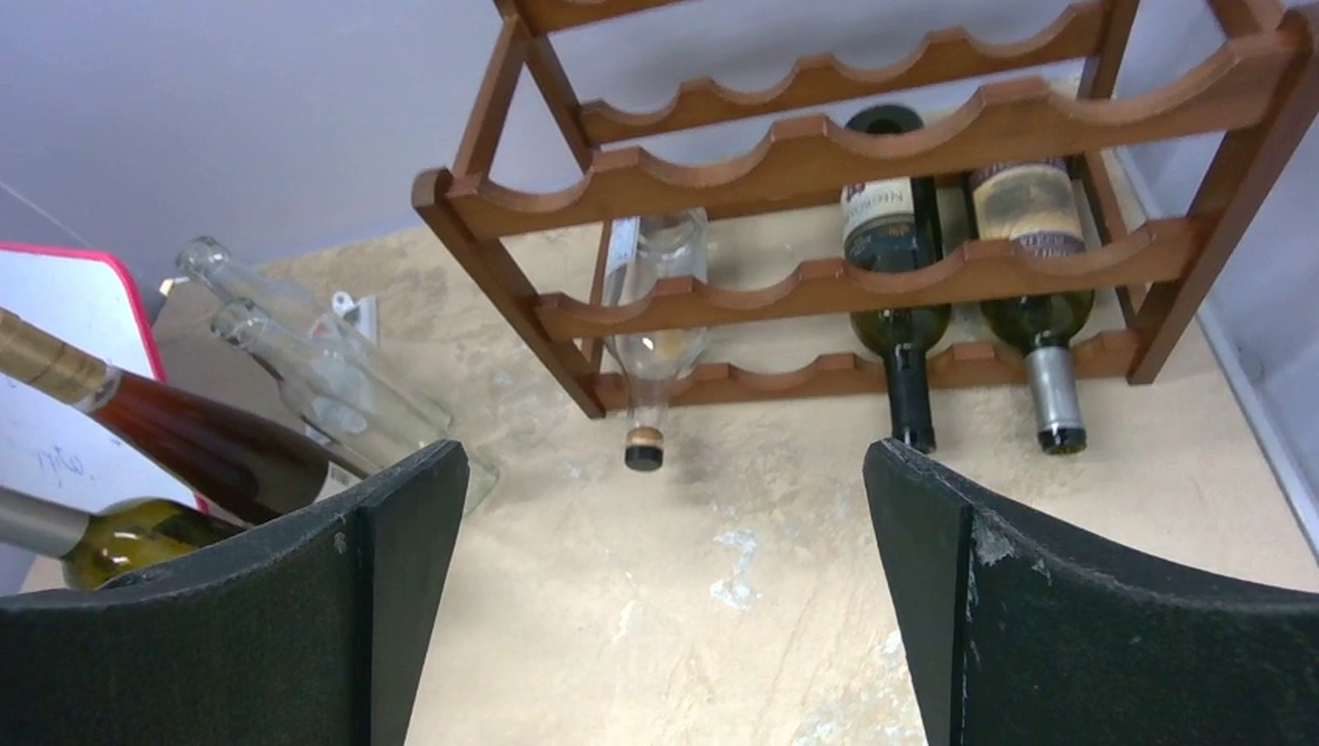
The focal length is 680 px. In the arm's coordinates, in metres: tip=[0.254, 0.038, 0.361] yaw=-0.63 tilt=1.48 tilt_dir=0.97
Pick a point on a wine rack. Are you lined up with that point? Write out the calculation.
Wine rack: pixel (1243, 97)
Spot straight below the gripper: (829, 696)
Gap right in the image: about 0.224 m
Gap up in the image: about 0.187 m
Image right, in the arm's axes = (cos(yaw), sin(yaw)) = (cos(-0.63), sin(-0.63)) = (0.808, -0.589)
Image up, in the arm's axes = (-sin(yaw), cos(yaw)) = (0.589, 0.808)
Move = gap right * image right + gap up * image up = 0.224 * (0.808, -0.589) + 0.187 * (0.589, 0.808) = (0.291, 0.019) m
Goal = tip + move = (0.254, 0.038) + (0.291, 0.019) = (0.545, 0.057) m
Length of the move = sqrt(0.291^2 + 0.019^2) = 0.292 m
Lined up (within 0.02 m)? 0.292 >= 0.02, so no
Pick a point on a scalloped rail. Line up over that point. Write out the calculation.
Scalloped rail: pixel (812, 156)
Spot straight below the gripper: (829, 696)
Gap right in the image: about 0.044 m, after correcting for the viewing angle (in raw pixels, the point is left of the landing spot)
Gap up in the image: about 0.204 m
Image right, in the arm's axes = (cos(yaw), sin(yaw)) = (cos(-0.63), sin(-0.63)) = (0.808, -0.589)
Image up, in the arm's axes = (-sin(yaw), cos(yaw)) = (0.589, 0.808)
Move = gap right * image right + gap up * image up = 0.044 * (0.808, -0.589) + 0.204 * (0.589, 0.808) = (0.156, 0.139) m
Goal = tip + move = (0.254, 0.038) + (0.156, 0.139) = (0.410, 0.177) m
Length of the move = sqrt(0.156^2 + 0.139^2) = 0.209 m
Lined up before moving (within 0.02 m)? 0.209 >= 0.02, so no
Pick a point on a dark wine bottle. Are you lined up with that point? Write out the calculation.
Dark wine bottle: pixel (1019, 193)
Spot straight below the gripper: (829, 696)
Gap right in the image: about 0.186 m
Gap up in the image: about 0.310 m
Image right, in the arm's axes = (cos(yaw), sin(yaw)) = (cos(-0.63), sin(-0.63)) = (0.808, -0.589)
Image up, in the arm's axes = (-sin(yaw), cos(yaw)) = (0.589, 0.808)
Move = gap right * image right + gap up * image up = 0.186 * (0.808, -0.589) + 0.310 * (0.589, 0.808) = (0.333, 0.141) m
Goal = tip + move = (0.254, 0.038) + (0.333, 0.141) = (0.587, 0.179) m
Length of the move = sqrt(0.333^2 + 0.141^2) = 0.362 m
Lined up (within 0.02 m)? 0.362 >= 0.02, so no
